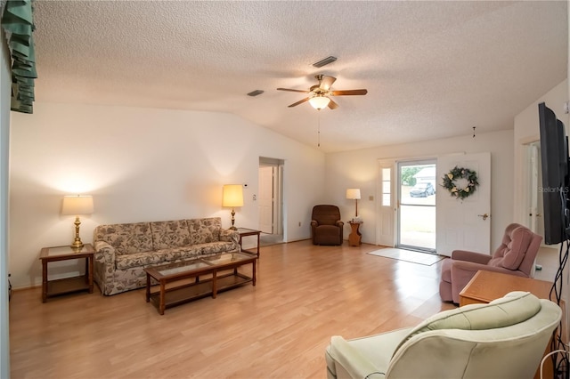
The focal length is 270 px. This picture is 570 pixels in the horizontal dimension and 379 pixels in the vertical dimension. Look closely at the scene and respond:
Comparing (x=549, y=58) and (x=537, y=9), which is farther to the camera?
(x=549, y=58)

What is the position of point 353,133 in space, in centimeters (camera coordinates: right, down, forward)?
(142, -116, 571)

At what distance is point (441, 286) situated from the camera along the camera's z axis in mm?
3307

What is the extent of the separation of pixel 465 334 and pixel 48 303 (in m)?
4.05

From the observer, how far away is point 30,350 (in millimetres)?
2248

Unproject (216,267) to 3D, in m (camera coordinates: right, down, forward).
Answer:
(-0.83, 0.95, 3.32)

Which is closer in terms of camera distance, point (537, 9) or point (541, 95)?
point (537, 9)

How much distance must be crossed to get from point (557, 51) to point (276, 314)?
378cm

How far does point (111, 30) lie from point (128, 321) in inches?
105

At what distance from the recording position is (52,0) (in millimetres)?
1836

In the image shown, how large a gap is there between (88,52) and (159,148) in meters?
2.20

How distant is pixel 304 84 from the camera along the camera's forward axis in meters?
3.56

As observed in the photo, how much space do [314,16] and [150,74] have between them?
6.58 ft

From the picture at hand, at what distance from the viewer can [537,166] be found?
4.07 m

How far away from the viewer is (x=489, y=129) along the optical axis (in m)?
4.82

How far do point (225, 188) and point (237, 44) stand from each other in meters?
3.00

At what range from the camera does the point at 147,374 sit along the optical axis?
1.97 metres

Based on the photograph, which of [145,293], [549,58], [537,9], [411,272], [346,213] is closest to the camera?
[537,9]

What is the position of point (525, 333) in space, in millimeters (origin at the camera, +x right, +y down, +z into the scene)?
(800, 480, 912)

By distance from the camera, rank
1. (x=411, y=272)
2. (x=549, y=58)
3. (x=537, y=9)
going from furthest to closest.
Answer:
(x=411, y=272) → (x=549, y=58) → (x=537, y=9)

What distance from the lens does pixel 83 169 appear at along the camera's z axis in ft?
12.8

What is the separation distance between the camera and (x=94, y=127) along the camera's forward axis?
4008 millimetres

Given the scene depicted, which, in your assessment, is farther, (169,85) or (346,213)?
(346,213)
